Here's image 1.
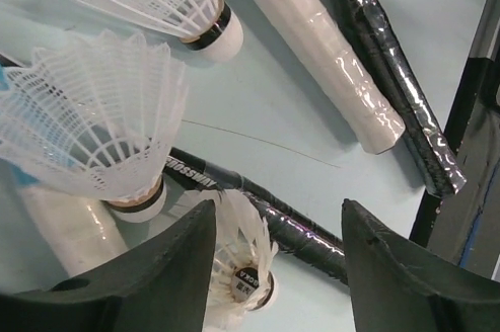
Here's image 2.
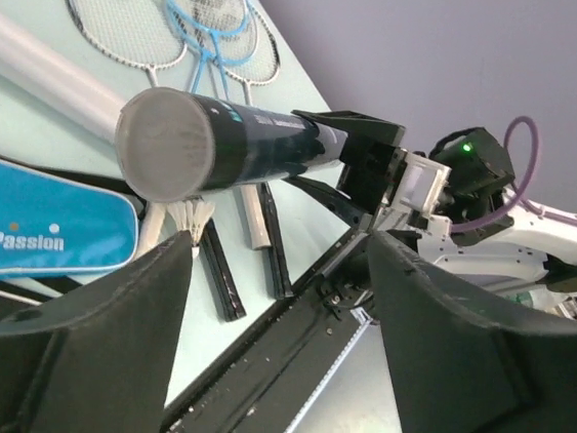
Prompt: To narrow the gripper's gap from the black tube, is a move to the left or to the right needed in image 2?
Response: Left

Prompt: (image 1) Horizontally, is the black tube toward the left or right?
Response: Right

